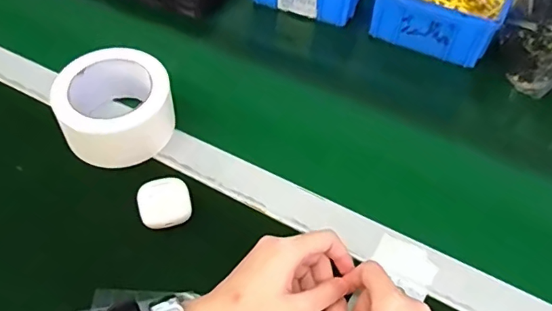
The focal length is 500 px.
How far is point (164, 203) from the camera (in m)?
0.436
